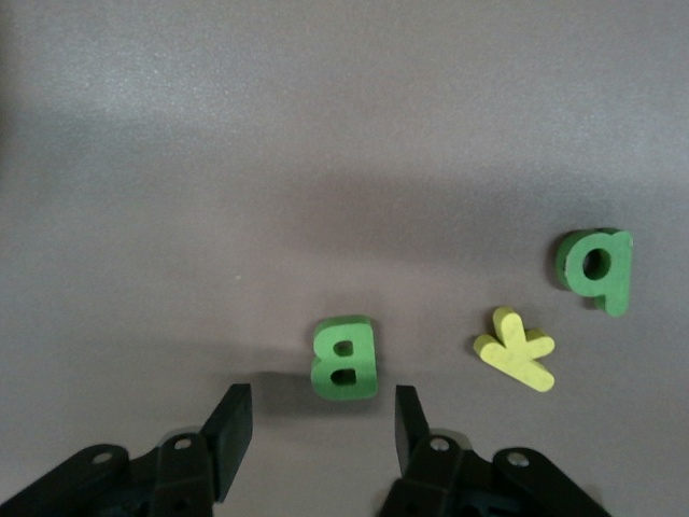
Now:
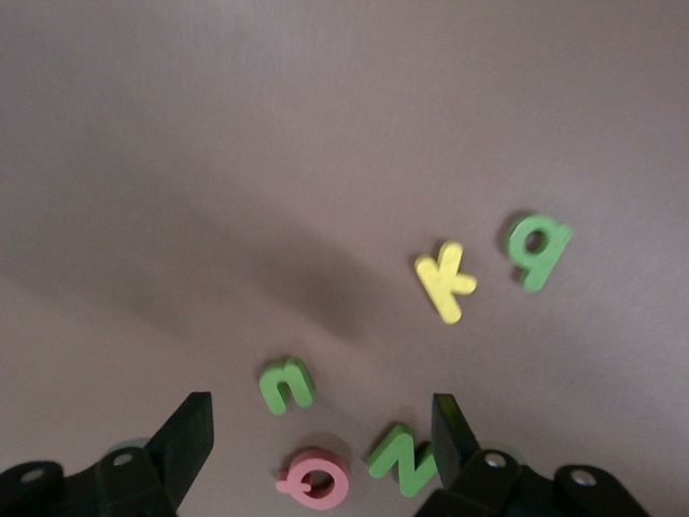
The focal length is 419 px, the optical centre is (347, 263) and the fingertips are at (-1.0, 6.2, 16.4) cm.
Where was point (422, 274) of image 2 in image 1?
[490, 358]
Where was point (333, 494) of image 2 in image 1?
out of view
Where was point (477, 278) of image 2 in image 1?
[552, 335]
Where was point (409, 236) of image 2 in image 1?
[454, 325]
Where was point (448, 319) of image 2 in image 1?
[543, 389]
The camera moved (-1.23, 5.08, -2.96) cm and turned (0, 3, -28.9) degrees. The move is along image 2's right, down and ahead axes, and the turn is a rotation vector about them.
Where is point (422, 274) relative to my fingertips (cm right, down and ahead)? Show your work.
Match in image 1: (490, 358)
Lens distortion: small
Corrected for the turn = (490, 358) rotated by (0, -3, 28.9) degrees = (404, 408)
Shift in y = 408 − 274 = 134 px
Pixels from centre = 408 − 263 = 145 px
Depth = (focal length × move down − pixels from centre × move ahead) / shift = (419 × 5.08 − 145 × (-2.96)) / 134 = (2128.52 − (-429.2)) / 134 = 2557.72 / 134 = 19.1 cm
Right of the camera = (x − centre x) × depth / focal length = (422 − 347) × 19.1 / 419 = 3.4 cm
Down from the camera = (y − centre y) × depth / focal length = (274 − 263) × 19.1 / 419 = 0.5 cm
From the fingertips = (right, down, depth) − fingertips = (3.4, 0.5, 19.1) − (-1.0, 6.2, 16.4) = (4.4, -5.7, 2.7) cm
Would the fingertips close on that exact spot? no
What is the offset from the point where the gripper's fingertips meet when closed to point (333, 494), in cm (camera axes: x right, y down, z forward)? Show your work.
Match in image 1: out of view, so can't triangulate
Estimated depth ≈ 22.1 cm
Right of the camera ≈ -0.8 cm
Down from the camera ≈ 12.4 cm
From the fingertips = (right, down, depth) − fingertips = (-0.8, 12.4, 22.1) − (-1.0, 6.2, 16.4) = (0.2, 6.2, 5.7) cm
Would the fingertips close on that exact spot? no
